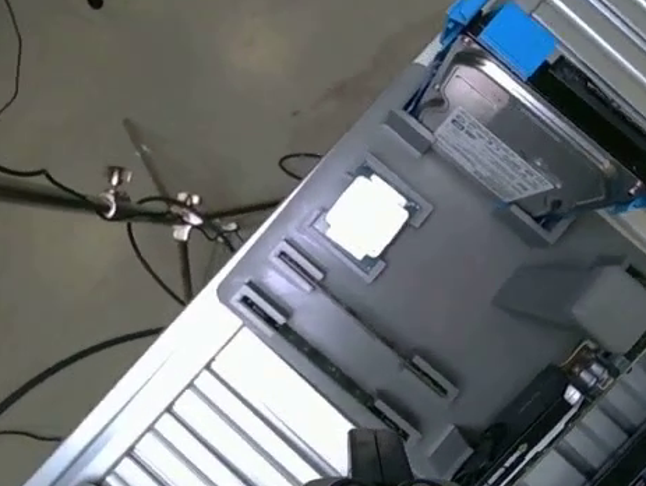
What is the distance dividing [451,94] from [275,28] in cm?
108.5

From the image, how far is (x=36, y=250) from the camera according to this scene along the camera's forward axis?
1.251 m

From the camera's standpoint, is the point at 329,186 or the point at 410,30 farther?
the point at 410,30

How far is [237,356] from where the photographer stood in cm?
37.1

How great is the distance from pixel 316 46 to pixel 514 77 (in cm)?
110.1

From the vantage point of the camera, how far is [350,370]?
1.183 ft

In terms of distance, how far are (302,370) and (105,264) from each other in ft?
3.290

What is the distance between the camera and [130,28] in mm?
1252

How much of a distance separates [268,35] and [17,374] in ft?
3.138

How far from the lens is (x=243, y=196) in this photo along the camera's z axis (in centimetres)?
123.3

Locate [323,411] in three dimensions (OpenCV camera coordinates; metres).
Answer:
(0.000, 0.113, 0.368)

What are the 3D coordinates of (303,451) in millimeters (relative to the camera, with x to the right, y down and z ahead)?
(-13, 140, 368)

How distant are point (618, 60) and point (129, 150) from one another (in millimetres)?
1085

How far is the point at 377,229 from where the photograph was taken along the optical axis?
35.0 centimetres

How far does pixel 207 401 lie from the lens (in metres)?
0.371

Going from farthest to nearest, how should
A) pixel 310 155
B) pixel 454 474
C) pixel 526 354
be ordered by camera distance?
pixel 310 155 > pixel 526 354 > pixel 454 474

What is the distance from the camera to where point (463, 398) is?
14.11 inches

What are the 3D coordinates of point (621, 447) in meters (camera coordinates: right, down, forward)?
(0.197, 0.135, 0.357)

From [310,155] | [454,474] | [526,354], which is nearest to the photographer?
[454,474]

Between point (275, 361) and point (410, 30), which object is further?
point (410, 30)

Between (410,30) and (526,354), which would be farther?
(410,30)

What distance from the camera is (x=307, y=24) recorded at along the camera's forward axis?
4.094 feet

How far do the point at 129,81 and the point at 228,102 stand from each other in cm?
23.2
